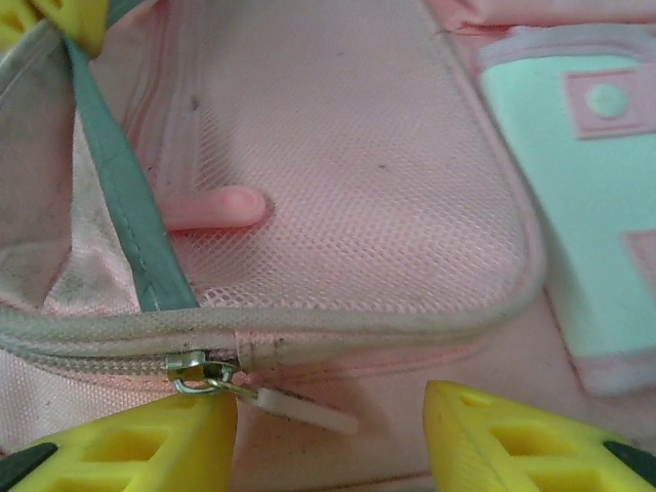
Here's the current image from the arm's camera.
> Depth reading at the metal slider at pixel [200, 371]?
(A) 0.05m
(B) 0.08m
B
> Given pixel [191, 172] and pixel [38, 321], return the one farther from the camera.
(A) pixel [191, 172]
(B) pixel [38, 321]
A
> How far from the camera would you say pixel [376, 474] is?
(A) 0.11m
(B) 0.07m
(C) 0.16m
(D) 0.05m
A
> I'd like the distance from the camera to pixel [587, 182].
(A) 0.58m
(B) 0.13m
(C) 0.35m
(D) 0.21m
B
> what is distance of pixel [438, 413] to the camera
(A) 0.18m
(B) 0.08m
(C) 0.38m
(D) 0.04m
B
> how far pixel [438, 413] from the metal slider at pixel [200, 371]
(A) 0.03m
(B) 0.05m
B
